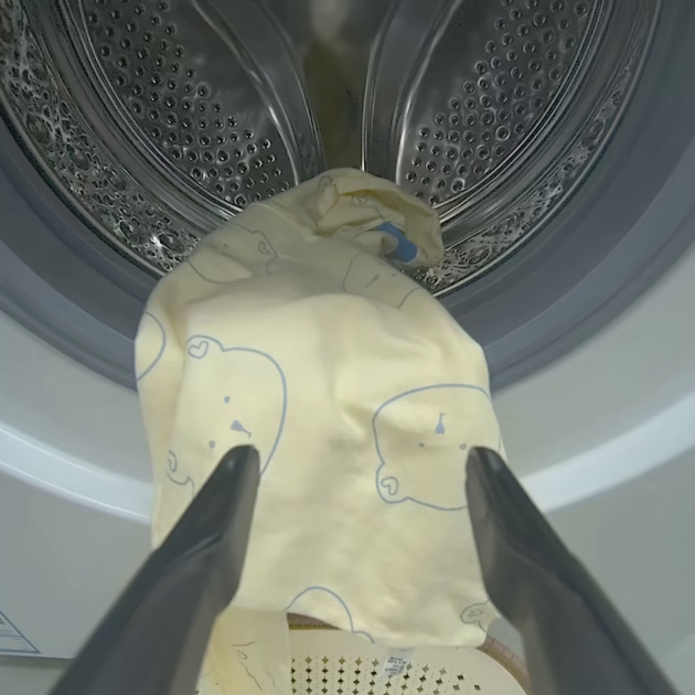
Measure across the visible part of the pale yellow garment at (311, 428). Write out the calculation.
True size ≈ 23.8 cm
Endpoints: (239, 214), (385, 645)
Apparent size = √((385 − 239)² + (645 − 214)²) = 455 px
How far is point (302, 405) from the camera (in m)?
0.236
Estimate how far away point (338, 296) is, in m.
0.248
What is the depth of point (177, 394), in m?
0.245
